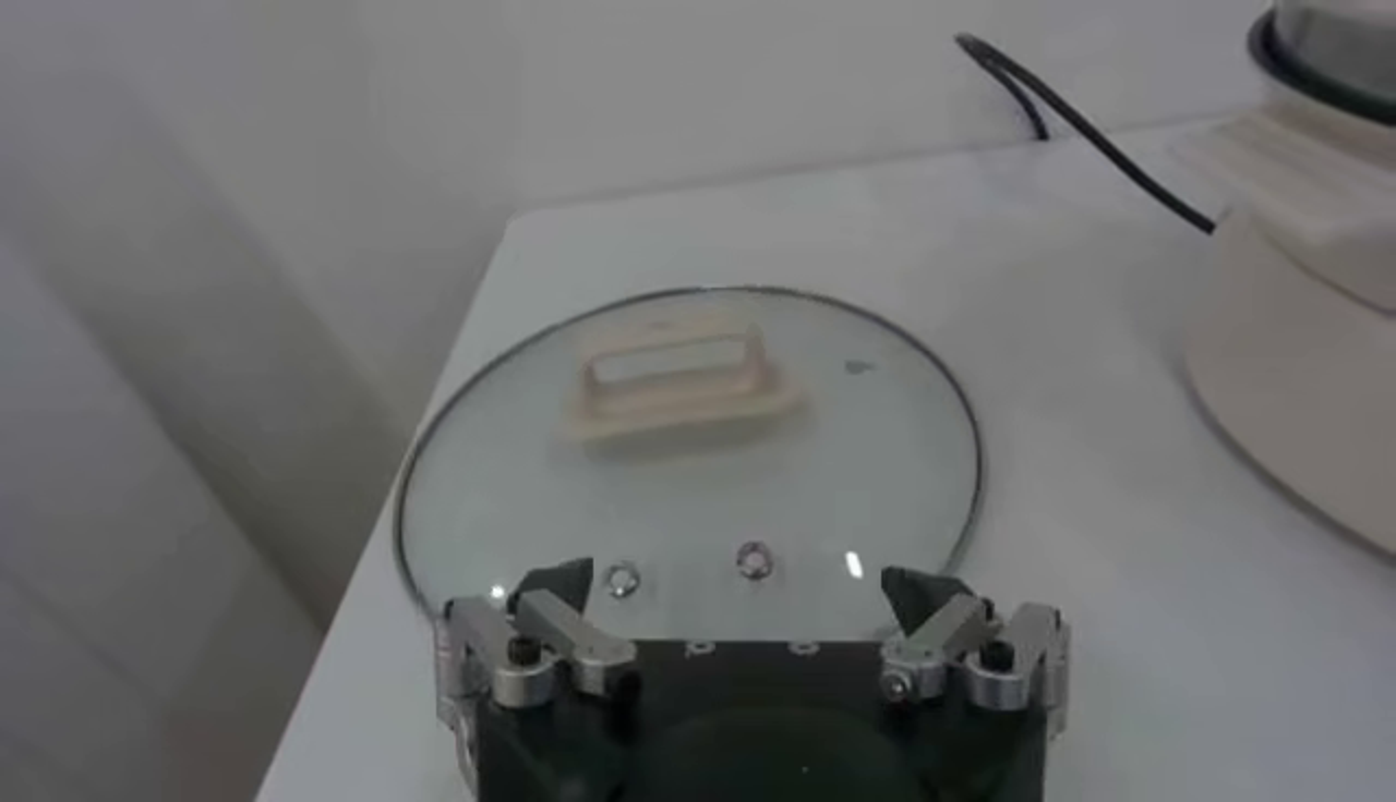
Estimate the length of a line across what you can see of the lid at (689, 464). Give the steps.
Real size ≈ 27.8 cm
Edge pixels: (408, 464), (980, 464)
Size in pixels = 980 − 408 = 572 px
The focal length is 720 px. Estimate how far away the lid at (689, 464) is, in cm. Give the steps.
Depth = focal length × real size / size in pixels = 720 × 27.8 / 572 = 35.0 cm
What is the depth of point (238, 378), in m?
0.696
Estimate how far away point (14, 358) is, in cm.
46.1
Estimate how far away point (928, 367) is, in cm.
37.8
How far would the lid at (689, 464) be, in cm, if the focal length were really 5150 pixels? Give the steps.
Depth = focal length × real size / size in pixels = 5150 × 27.8 / 572 = 250.3 cm
